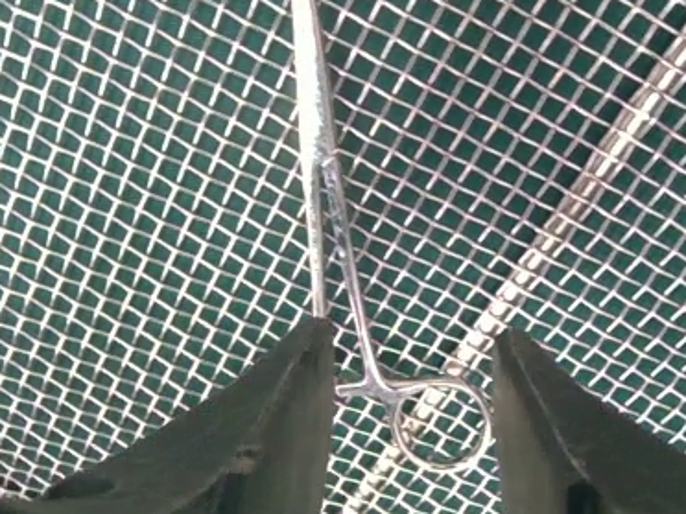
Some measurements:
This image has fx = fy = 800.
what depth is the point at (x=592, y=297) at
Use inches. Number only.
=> 6.6
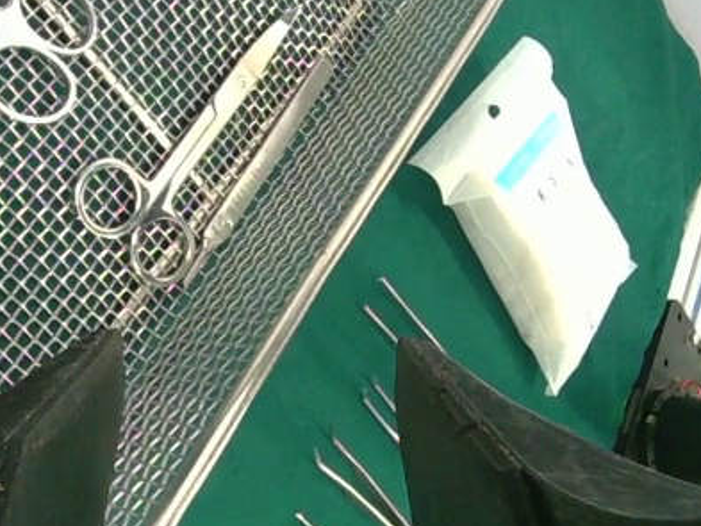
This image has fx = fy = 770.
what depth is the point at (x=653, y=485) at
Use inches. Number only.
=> 3.1
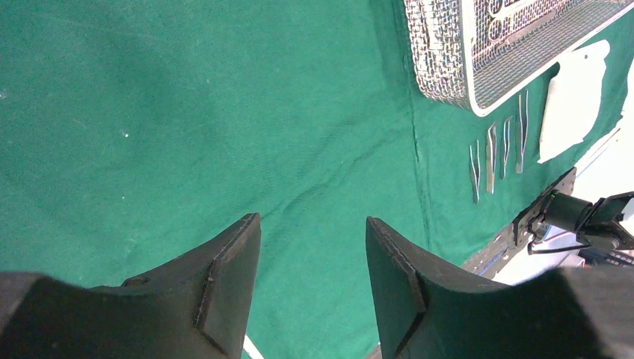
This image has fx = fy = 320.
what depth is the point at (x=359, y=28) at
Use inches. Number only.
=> 10.7
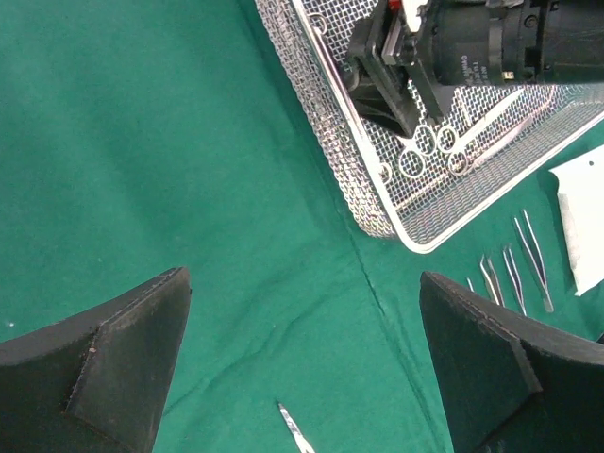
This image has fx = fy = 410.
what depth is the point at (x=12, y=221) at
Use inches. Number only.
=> 10.1
